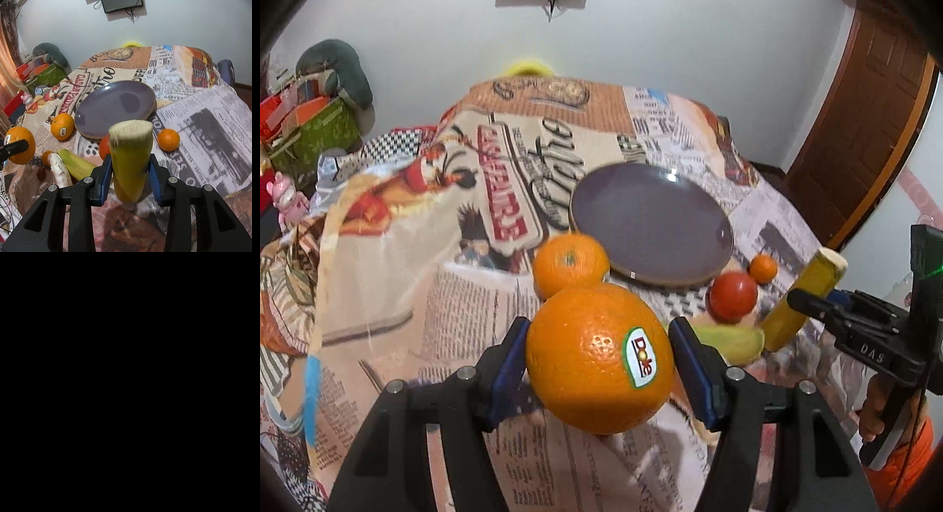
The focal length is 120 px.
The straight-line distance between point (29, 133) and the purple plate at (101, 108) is 179 mm.
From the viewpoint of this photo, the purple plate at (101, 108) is 289 mm away.
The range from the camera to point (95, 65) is 493 mm.
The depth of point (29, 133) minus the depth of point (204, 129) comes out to -39 mm.
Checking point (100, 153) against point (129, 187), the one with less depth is point (129, 187).
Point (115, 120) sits 250 mm from the camera.
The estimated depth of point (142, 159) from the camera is 95 mm.
